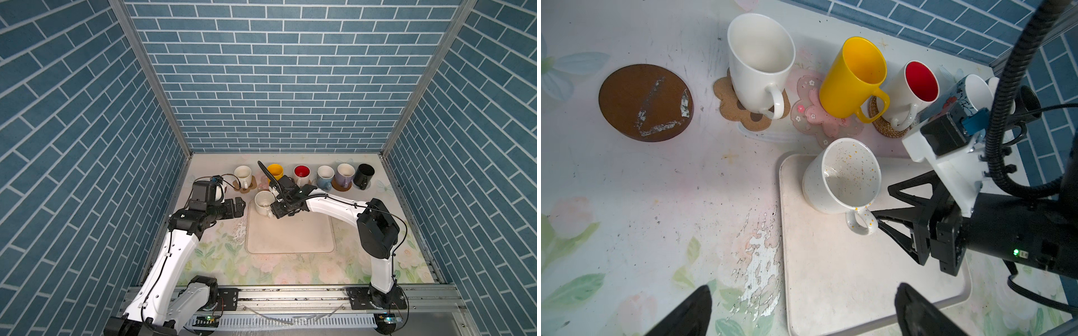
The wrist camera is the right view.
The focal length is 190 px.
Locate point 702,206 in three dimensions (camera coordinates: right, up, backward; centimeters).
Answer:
(-14.3, -3.7, -26.5)

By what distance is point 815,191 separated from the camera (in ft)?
0.885

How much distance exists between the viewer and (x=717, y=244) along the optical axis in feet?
0.856

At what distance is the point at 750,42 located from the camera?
26.1cm

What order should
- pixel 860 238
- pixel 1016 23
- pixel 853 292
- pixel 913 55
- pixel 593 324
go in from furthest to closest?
pixel 1016 23 > pixel 913 55 > pixel 860 238 > pixel 853 292 > pixel 593 324

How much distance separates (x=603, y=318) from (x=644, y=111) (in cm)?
24.0

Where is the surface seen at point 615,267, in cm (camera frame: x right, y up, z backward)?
(-22.2, -9.8, -22.1)

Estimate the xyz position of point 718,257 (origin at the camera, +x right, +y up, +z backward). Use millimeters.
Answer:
(-116, -101, -258)

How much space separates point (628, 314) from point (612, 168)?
0.167 meters

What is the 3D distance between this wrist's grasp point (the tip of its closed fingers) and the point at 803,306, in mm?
220

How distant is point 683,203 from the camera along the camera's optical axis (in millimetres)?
258

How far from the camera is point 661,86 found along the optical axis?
0.897ft

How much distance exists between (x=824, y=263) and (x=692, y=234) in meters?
0.196

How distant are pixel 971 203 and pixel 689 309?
223mm

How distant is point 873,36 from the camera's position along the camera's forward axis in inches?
18.50

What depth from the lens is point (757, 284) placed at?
26.5 cm

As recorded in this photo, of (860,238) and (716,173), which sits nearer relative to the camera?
(716,173)

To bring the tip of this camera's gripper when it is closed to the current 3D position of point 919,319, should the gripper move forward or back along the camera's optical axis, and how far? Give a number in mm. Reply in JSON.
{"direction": "back", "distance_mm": 21}

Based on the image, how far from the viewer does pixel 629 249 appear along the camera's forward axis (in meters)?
0.229

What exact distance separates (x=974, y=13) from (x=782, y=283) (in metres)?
0.788

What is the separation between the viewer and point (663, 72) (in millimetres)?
279

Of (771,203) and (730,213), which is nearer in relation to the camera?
(730,213)

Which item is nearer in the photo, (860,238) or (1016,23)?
(860,238)

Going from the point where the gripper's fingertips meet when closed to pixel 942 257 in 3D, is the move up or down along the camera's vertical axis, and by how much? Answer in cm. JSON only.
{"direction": "down", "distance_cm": 2.1}

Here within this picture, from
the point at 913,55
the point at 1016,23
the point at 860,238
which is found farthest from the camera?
the point at 1016,23

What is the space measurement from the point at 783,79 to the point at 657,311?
30.8cm

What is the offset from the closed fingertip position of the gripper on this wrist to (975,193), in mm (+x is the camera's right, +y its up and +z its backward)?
(158, 37, -78)
